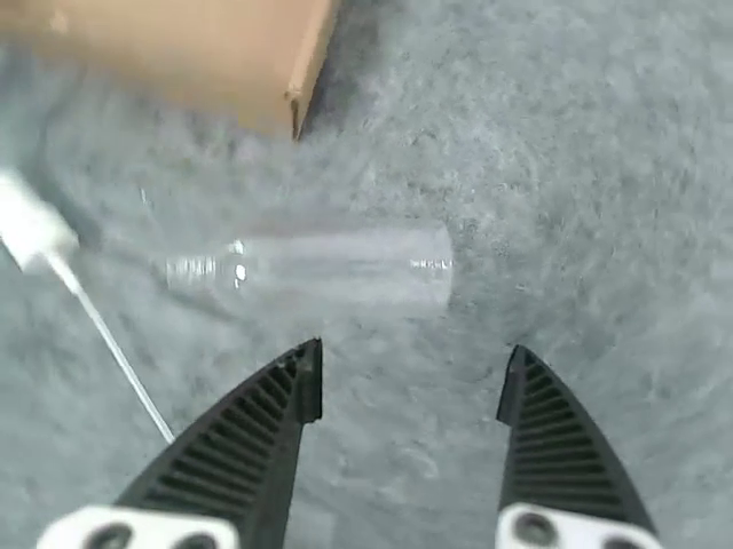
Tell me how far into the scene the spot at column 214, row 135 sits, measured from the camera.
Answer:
approximately 9.6 inches
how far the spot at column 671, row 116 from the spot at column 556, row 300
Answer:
approximately 4.8 inches
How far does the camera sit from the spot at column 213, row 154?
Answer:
approximately 9.5 inches
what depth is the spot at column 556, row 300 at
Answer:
approximately 10.1 inches
